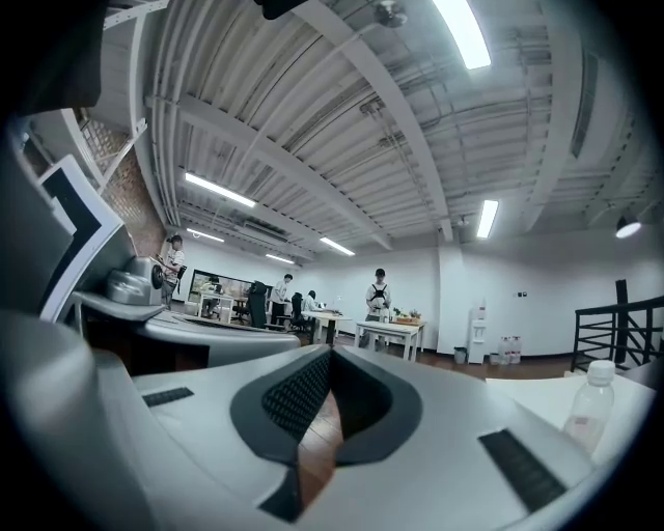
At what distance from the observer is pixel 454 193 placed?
2.13 m

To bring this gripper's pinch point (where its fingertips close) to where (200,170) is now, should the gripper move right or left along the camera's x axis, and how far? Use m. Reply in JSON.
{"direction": "left", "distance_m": 2.430}

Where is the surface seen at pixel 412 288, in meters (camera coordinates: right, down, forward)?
(1.986, 0.600, 3.564)

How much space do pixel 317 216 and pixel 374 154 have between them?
2.02 metres

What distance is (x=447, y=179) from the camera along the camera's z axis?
75.12 inches

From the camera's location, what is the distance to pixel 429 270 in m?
3.39

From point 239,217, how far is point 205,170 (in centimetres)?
177.6

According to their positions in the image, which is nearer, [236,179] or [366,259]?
[236,179]

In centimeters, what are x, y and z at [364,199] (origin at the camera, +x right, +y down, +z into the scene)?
(63.2, -123.0, 280.9)

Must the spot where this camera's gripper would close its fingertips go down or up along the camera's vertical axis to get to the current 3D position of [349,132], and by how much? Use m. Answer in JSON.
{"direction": "up", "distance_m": 1.645}

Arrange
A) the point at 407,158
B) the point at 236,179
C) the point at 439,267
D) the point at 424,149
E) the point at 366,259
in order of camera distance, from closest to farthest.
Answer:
the point at 424,149 → the point at 407,158 → the point at 236,179 → the point at 439,267 → the point at 366,259

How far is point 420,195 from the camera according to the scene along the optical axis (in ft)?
7.71

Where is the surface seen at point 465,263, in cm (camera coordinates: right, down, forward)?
(290.2, -1.0, 278.7)

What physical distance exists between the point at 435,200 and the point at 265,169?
107.67 inches

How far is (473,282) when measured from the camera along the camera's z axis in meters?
2.60

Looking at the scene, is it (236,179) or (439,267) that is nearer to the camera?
(236,179)

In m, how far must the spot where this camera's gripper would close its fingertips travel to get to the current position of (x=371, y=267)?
4.48

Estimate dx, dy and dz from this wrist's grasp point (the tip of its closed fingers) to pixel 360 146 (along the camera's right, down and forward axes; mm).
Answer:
(384, -1575, 1620)

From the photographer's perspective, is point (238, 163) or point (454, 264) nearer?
point (238, 163)

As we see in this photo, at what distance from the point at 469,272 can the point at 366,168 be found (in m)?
2.96

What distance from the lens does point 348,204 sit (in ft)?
9.26

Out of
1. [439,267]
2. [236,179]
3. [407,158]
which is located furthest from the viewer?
[439,267]

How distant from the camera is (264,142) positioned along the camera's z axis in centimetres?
162.2

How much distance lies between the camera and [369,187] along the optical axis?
245.4 cm

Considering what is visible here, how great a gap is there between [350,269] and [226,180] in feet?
13.05

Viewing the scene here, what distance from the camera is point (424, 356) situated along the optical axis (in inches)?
106.83

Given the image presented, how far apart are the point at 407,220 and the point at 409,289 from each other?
1672mm
